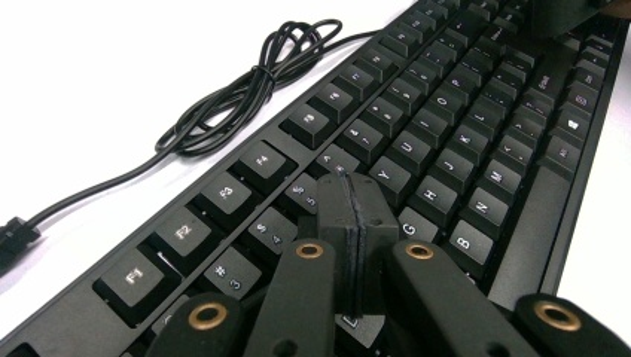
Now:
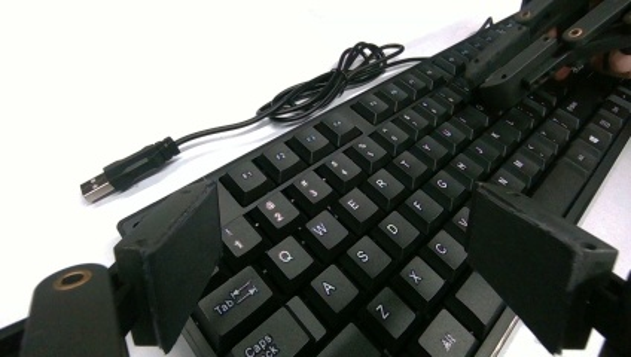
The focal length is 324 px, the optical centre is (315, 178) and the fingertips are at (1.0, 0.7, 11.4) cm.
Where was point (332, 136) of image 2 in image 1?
[256, 180]
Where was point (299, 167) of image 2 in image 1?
[211, 243]
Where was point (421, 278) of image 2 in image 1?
out of view
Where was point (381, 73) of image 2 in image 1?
[318, 61]
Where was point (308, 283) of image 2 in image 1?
out of view
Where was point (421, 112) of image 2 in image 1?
[372, 121]
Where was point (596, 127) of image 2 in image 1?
[572, 106]
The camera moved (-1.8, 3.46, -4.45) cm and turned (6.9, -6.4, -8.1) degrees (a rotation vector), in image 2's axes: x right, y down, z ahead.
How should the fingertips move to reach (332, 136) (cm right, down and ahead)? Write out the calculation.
Same point in image 1: (256, 180)
Lens distortion: small
Without the rotation = (256, 180) rotated by (-6.9, 6.4, 8.1) degrees = (290, 213)
Disparity in y = 213 - 136 = 77 px
Pixels from centre = 213 - 178 = 35 px
Depth = (focal length * move down - pixels from centre * move ahead) / disparity = (324 * 3.46 - 35 * (-4.45)) / 77 = (1121.04 - (-155.75)) / 77 = 1276.79 / 77 = 16.6 cm
Right of the camera = (x - centre x) * depth / focal length = (332 - 315) * 16.6 / 324 = 0.9 cm
Down from the camera = (y - centre y) * depth / focal length = (136 - 178) * 16.6 / 324 = -2.2 cm
Offset = (right, down, depth) - fingertips = (0.9, -2.2, 16.6) - (1.0, 0.7, 11.4) = (-0.1, -2.9, 5.2) cm
Between the fingers? no
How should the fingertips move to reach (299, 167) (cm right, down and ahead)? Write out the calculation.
Same point in image 1: (211, 243)
Lens distortion: small
Without the rotation = (211, 243) rotated by (-6.9, 6.4, 8.1) degrees = (236, 269)
Disparity in y = 269 - 167 = 102 px
Pixels from centre = 269 - 178 = 91 px
Depth = (focal length * move down - pixels from centre * move ahead) / disparity = (324 * 3.46 - 91 * (-4.45)) / 102 = (1121.04 - (-404.95)) / 102 = 1525.99 / 102 = 15.0 cm
Right of the camera = (x - centre x) * depth / focal length = (299 - 315) * 15.0 / 324 = -0.7 cm
Down from the camera = (y - centre y) * depth / focal length = (167 - 178) * 15.0 / 324 = -0.5 cm
Offset = (right, down, depth) - fingertips = (-0.7, -0.5, 15.0) - (1.0, 0.7, 11.4) = (-1.7, -1.2, 3.6) cm
Between the fingers? no
